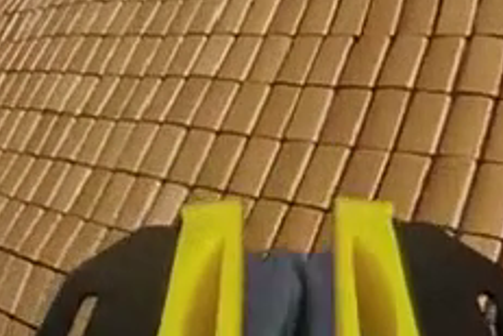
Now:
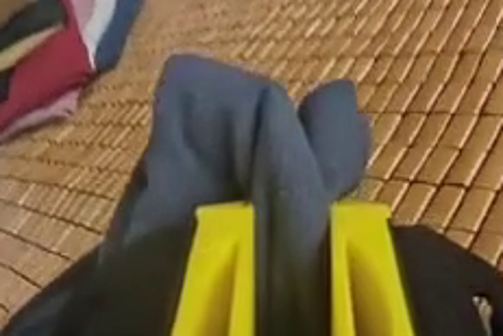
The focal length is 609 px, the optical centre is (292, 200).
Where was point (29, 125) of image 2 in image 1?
out of view
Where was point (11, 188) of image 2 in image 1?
out of view
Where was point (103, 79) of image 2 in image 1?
out of view
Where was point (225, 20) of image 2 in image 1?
out of view
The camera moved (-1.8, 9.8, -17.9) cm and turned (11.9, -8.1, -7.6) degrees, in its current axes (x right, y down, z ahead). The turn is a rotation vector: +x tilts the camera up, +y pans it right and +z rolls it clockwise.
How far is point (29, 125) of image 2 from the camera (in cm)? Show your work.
Match in image 1: out of view, so can't triangulate
Estimated depth: about 100.6 cm
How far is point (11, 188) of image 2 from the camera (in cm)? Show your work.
Match in image 1: out of view, so can't triangulate
Estimated depth: about 88.8 cm
